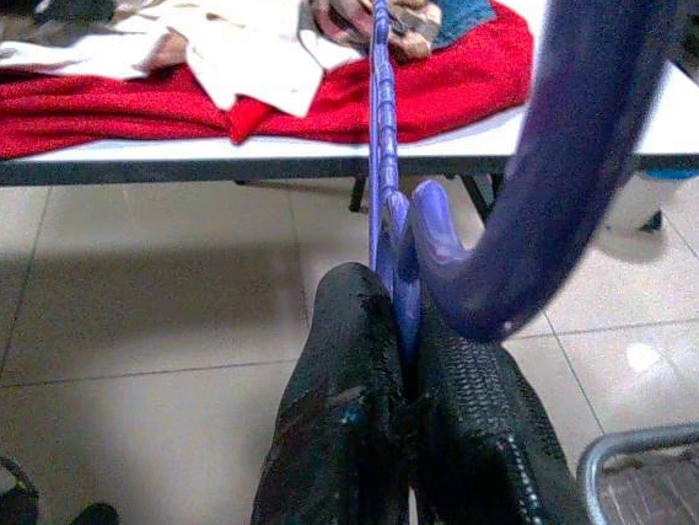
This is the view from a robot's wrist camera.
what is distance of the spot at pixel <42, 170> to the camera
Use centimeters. The spot at pixel <42, 170> sits about 24.0 centimeters away.
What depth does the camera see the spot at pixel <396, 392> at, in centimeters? The camera is 6.2 centimeters from the spot at pixel <396, 392>.
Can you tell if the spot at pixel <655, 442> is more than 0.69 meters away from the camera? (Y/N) N
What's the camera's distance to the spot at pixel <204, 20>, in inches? Roughly 10.8 inches from the viewpoint.
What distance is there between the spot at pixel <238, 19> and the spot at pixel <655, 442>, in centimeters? About 57.7 centimeters apart.
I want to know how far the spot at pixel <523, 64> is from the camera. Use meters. It's roughly 0.318 meters from the lens.
